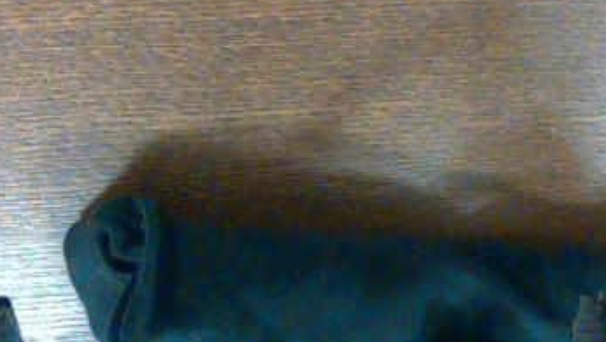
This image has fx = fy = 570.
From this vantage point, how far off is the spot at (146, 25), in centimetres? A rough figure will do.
approximately 17 centimetres

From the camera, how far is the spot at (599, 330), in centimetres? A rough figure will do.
approximately 9 centimetres

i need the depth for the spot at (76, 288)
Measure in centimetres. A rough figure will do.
approximately 18 centimetres

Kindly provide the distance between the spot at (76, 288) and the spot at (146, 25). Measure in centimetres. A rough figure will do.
approximately 9 centimetres

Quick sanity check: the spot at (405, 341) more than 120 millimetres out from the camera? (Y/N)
Y

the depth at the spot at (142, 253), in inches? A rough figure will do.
approximately 7 inches

